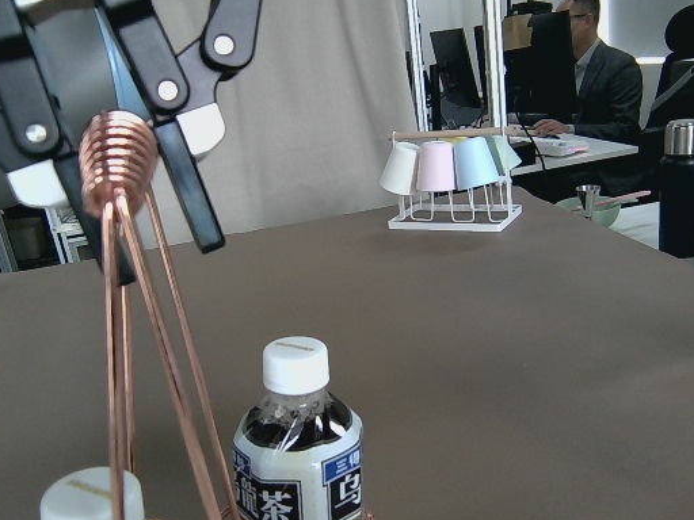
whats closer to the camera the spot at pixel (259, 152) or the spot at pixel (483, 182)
the spot at pixel (483, 182)
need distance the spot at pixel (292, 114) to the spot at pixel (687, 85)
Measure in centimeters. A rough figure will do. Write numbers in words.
one hundred eighty-four centimetres
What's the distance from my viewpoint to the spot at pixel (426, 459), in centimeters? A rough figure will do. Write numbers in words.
fifty-four centimetres
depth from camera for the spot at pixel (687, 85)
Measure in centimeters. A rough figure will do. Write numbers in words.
two hundred seventy-three centimetres
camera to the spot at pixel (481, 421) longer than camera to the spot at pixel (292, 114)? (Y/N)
N
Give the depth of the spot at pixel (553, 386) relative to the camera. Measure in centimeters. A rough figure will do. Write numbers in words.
sixty-three centimetres
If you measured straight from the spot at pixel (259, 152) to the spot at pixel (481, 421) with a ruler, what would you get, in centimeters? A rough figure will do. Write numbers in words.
one hundred fifty centimetres
